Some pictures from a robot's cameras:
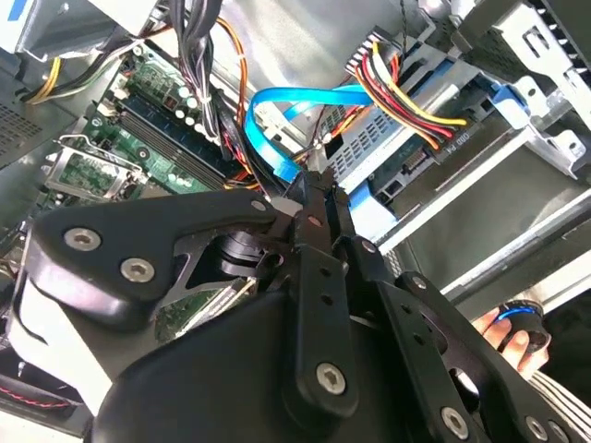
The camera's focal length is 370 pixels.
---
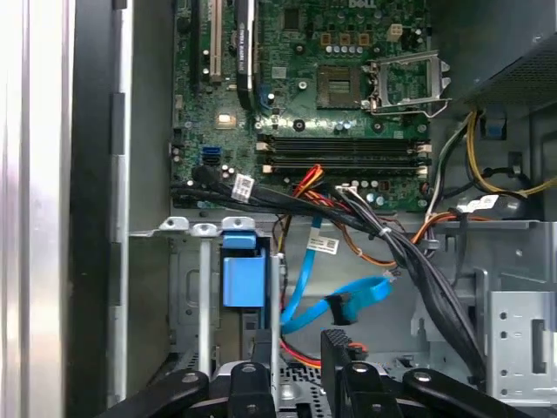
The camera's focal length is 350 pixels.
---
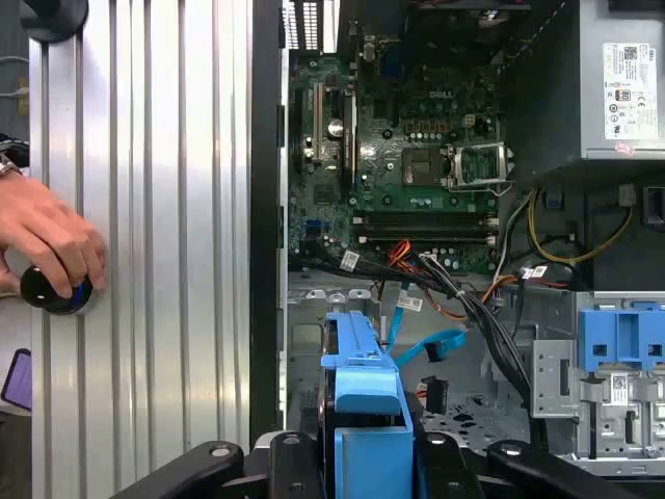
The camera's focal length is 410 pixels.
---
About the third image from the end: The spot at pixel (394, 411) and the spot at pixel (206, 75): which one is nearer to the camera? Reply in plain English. The spot at pixel (394, 411) is the nearer one.
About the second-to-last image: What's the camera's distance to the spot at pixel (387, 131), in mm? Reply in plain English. 332 mm from the camera.
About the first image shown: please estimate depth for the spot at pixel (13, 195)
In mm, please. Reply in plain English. Around 282 mm.
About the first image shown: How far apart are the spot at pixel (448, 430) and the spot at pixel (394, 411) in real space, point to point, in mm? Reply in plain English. It's about 11 mm.
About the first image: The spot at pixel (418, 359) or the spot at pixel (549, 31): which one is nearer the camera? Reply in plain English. the spot at pixel (418, 359)
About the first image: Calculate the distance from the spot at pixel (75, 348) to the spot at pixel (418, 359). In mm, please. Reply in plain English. approx 66 mm
